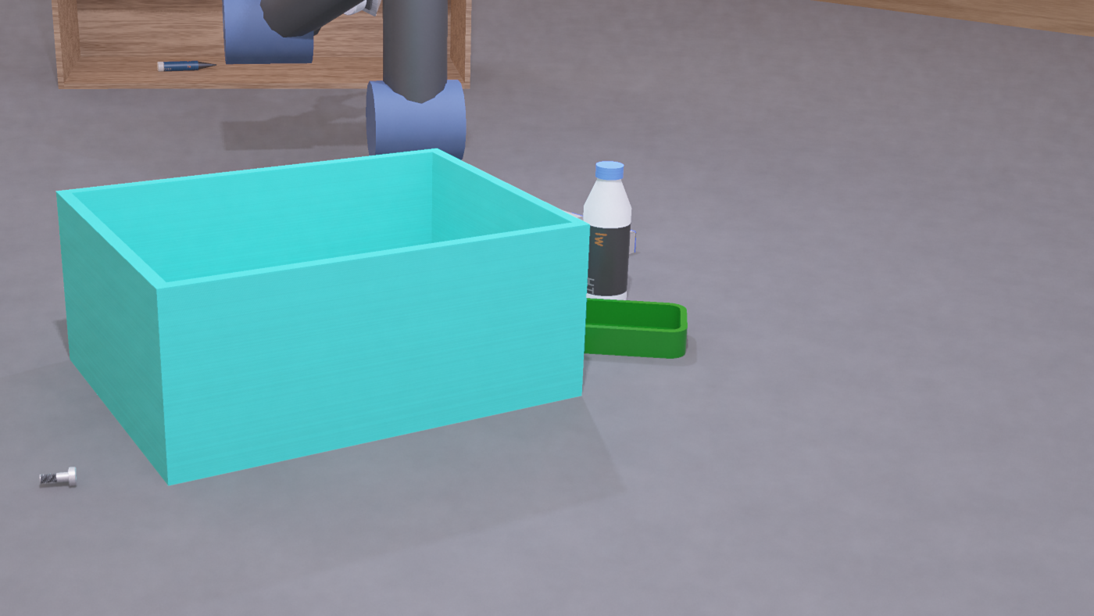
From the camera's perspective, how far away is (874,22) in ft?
11.622

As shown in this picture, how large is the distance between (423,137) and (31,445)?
759 millimetres

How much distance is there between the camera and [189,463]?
1210 millimetres

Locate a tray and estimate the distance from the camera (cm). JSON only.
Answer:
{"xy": [635, 337], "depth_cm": 149.6}

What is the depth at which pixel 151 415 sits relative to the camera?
121.9 cm

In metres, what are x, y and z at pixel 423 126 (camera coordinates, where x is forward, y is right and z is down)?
(1.880, -0.156, -0.230)

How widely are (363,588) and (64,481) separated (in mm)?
293

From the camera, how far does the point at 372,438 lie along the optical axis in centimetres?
129.7

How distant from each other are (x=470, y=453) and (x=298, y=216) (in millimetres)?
369

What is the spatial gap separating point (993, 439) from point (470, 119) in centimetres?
129.7

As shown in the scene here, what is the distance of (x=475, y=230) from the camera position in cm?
151.5

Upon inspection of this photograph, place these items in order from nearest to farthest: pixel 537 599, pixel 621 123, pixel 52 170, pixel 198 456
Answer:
pixel 537 599 < pixel 198 456 < pixel 52 170 < pixel 621 123

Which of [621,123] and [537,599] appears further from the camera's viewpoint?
[621,123]

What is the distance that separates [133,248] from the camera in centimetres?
143.1

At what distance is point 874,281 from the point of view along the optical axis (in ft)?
5.749

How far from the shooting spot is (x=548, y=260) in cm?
133.6

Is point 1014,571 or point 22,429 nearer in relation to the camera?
point 1014,571

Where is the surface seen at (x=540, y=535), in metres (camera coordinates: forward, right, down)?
(1.152, -0.005, 0.176)
